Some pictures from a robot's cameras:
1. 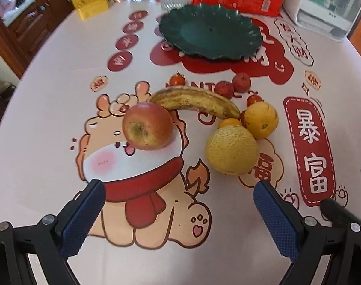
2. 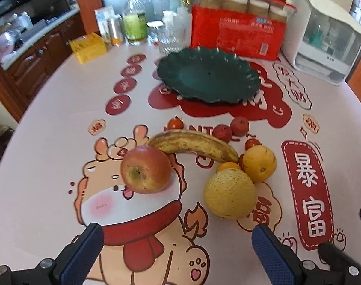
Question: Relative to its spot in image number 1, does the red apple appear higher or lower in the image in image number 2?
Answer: lower

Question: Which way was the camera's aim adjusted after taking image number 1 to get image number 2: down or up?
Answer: up

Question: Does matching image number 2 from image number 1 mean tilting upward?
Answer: yes

